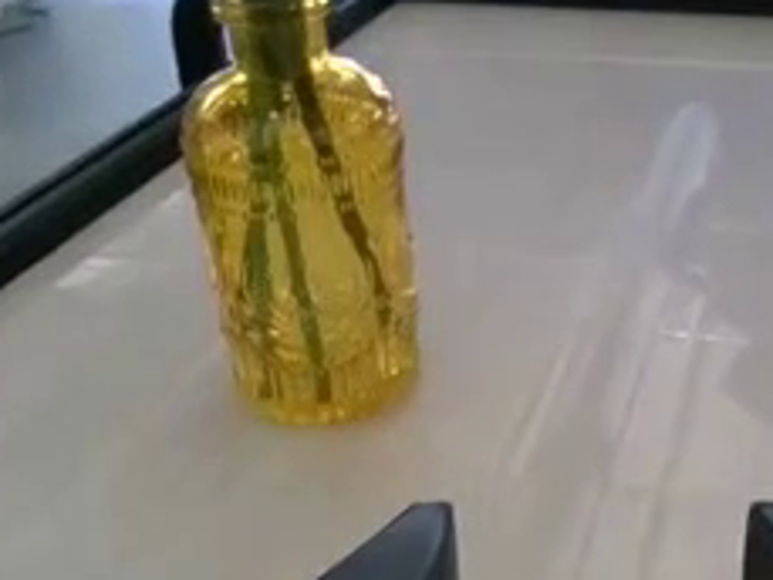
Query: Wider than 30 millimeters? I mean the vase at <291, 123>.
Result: Yes
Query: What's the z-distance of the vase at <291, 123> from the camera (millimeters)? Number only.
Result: 306
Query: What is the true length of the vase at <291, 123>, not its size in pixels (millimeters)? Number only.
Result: 129
